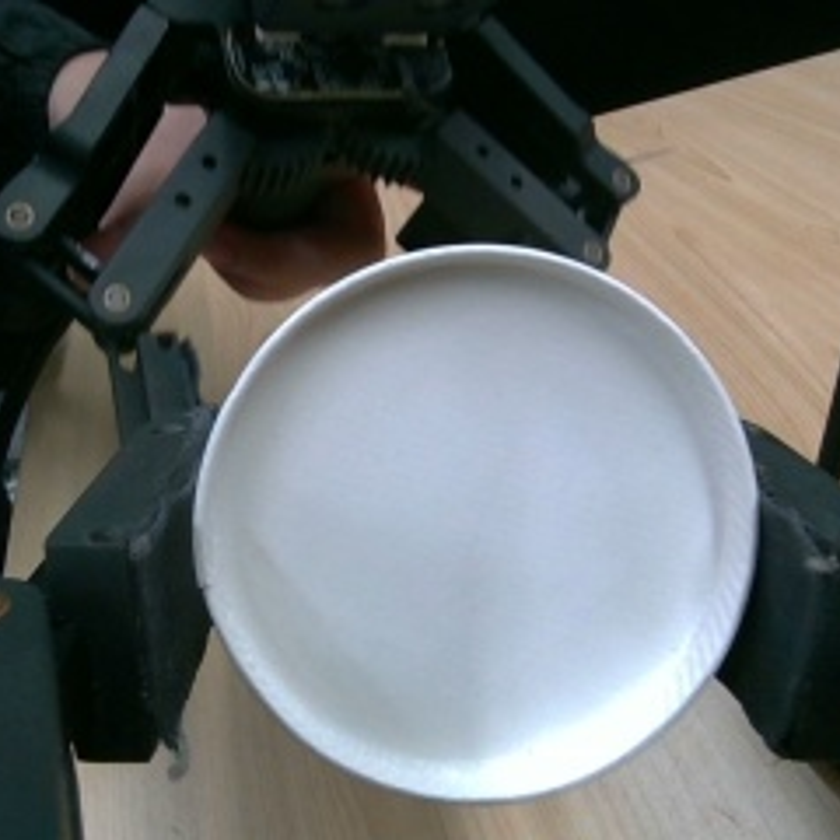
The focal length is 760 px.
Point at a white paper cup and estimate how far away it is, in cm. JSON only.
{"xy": [477, 495], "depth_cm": 8.2}
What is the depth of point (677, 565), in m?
0.081
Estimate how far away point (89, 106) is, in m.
0.152
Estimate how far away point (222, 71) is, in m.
0.159
